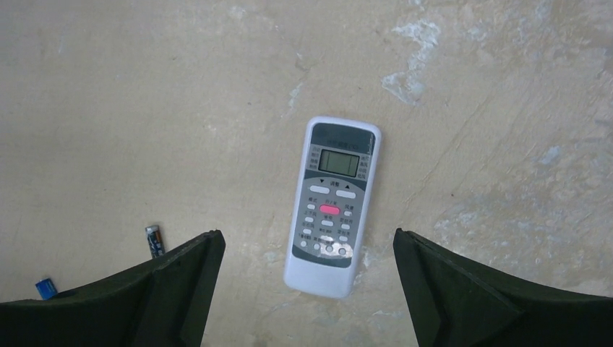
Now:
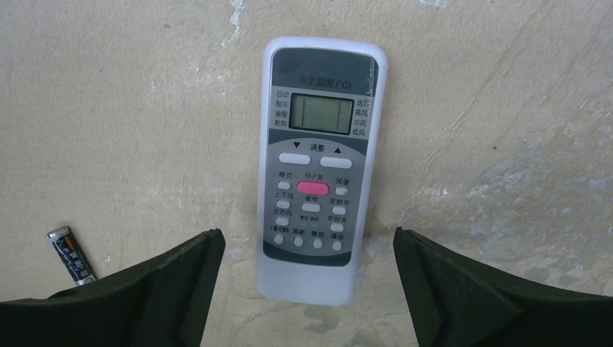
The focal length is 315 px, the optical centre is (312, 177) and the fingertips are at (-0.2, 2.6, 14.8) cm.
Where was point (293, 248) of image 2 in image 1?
[312, 251]
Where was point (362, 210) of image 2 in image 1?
[361, 228]
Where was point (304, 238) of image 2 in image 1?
[320, 244]
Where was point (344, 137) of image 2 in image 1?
[352, 178]
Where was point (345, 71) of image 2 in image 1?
[355, 138]
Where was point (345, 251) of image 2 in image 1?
[347, 257]
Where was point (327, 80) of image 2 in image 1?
[344, 143]
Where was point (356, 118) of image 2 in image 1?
[360, 167]
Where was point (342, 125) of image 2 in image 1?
[351, 171]
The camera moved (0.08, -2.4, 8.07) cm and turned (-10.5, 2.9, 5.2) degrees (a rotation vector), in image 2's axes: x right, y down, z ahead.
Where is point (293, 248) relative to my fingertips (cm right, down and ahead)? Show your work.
In image 1: (312, 251)
Lens distortion: small
Without the rotation = (312, 251) rotated by (10.5, -2.9, -5.2) degrees = (300, 192)
Parallax in y = 192 − 248 = -56 px
Pixels from centre = 192 − 177 = 15 px
Depth = (focal length × move down − pixels from centre × move ahead) / parallax = (315 × (-2.4) − 15 × 8.07) / (-56) = (-756 − 121.05) / (-56) = -877.05 / (-56) = 15.7 cm
Right of the camera = (x − centre x) × depth / focal length = (293 − 312) × 15.7 / 315 = -0.9 cm
Down from the camera = (y − centre y) × depth / focal length = (248 − 177) × 15.7 / 315 = 3.5 cm
From the fingertips = (right, down, depth) − fingertips = (-0.9, 3.5, 15.7) − (-0.2, 2.6, 14.8) = (-0.7, 0.9, 0.9) cm
Is that point where the fingertips would close? maybe
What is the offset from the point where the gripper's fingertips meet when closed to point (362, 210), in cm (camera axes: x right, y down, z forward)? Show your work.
In image 1: (361, 228)
Lens distortion: small
Without the rotation = (361, 228) rotated by (10.5, -2.9, -5.2) degrees = (346, 166)
Parallax in y = 166 − 210 = -44 px
Pixels from centre = 166 − 177 = -11 px
Depth = (focal length × move down − pixels from centre × move ahead) / parallax = (315 × (-2.4) − (-11) × 8.07) / (-44) = (-756 − (-88.77)) / (-44) = -667.23 / (-44) = 15.2 cm
Right of the camera = (x − centre x) × depth / focal length = (362 − 312) × 15.2 / 315 = 2.4 cm
Down from the camera = (y − centre y) × depth / focal length = (210 − 177) × 15.2 / 315 = 1.6 cm
From the fingertips = (right, down, depth) − fingertips = (2.4, 1.6, 15.2) − (-0.2, 2.6, 14.8) = (2.6, -1.0, 0.4) cm
Is that point where the fingertips would close? maybe
